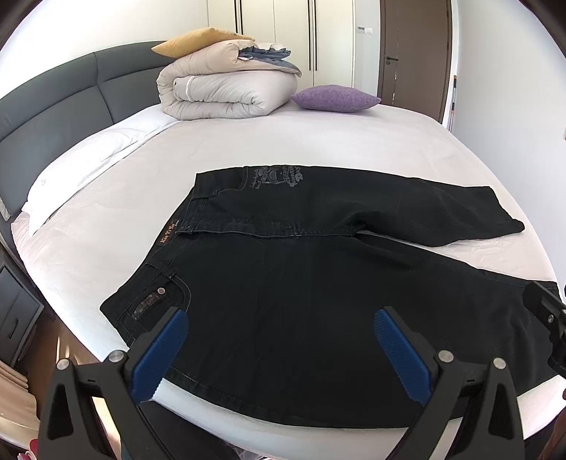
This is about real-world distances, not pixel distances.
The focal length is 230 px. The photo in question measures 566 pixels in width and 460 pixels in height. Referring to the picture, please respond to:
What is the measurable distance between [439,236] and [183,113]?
1293 mm

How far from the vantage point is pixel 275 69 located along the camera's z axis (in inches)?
39.63

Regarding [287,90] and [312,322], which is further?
[287,90]

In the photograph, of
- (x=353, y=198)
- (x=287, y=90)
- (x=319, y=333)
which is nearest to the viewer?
(x=319, y=333)

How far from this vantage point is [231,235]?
331 millimetres

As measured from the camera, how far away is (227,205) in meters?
0.382

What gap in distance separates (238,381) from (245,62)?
1161 mm

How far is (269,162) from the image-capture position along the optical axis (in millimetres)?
571

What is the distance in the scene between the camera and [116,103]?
0.970 meters

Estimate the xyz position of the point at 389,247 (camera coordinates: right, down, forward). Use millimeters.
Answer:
(156, 24, 306)

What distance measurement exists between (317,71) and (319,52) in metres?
0.212

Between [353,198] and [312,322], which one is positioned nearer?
[312,322]

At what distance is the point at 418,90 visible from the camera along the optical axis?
191.0 cm

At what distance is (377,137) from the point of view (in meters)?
0.699

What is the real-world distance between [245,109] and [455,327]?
3.548ft

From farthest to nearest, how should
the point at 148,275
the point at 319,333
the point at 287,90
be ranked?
the point at 287,90
the point at 148,275
the point at 319,333

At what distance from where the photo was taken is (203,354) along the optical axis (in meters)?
0.197

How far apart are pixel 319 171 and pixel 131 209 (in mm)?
441

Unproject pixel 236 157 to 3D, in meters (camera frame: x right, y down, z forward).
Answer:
(-0.132, -0.208, 0.613)

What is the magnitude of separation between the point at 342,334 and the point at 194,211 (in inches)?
12.08

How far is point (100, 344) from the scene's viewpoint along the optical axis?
0.684ft

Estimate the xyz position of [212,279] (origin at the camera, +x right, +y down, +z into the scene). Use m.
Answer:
(-0.088, 0.061, 0.270)

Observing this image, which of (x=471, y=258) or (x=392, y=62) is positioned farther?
(x=392, y=62)
